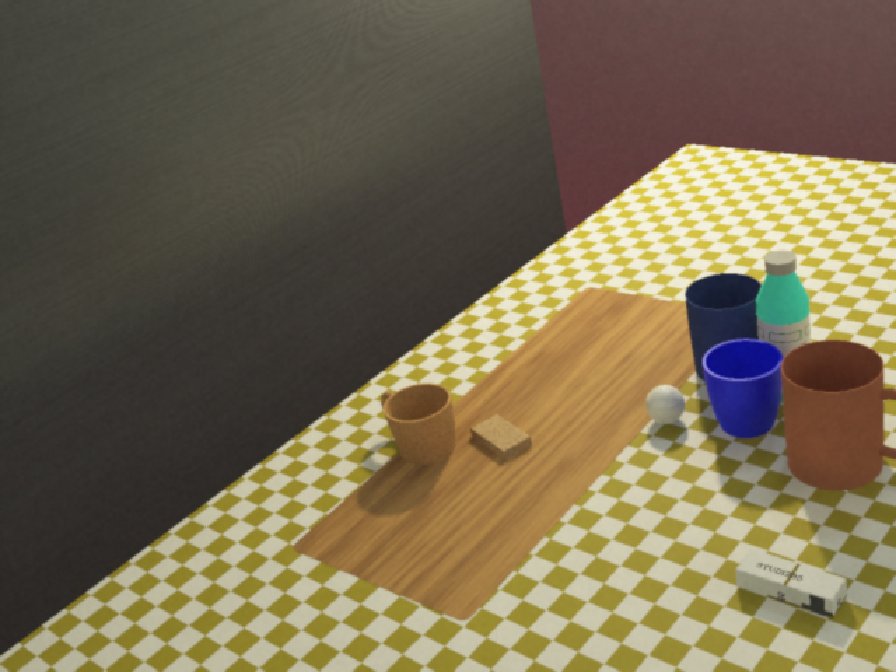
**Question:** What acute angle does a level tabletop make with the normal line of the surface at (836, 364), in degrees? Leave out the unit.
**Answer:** 0

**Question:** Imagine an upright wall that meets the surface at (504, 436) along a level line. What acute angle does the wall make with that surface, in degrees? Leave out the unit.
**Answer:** 90

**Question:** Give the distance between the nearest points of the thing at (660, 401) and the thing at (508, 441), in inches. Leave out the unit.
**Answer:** 5

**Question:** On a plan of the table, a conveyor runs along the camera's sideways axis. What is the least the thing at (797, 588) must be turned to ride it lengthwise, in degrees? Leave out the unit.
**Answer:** 39

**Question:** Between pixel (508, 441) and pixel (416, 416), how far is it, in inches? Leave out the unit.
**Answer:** 4

